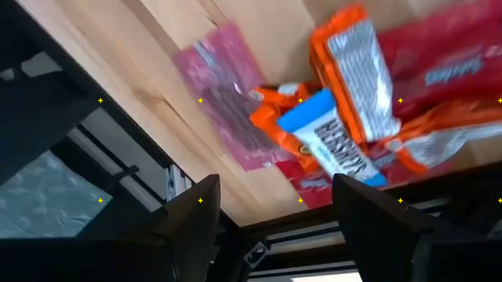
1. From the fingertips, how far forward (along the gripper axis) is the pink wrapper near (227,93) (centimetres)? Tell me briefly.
9.6 cm along the approach axis.
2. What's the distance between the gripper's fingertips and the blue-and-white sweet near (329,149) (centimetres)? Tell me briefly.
6.3 cm.
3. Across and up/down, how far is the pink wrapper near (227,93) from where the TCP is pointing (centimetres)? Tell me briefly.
3.2 cm left and 2.2 cm up.
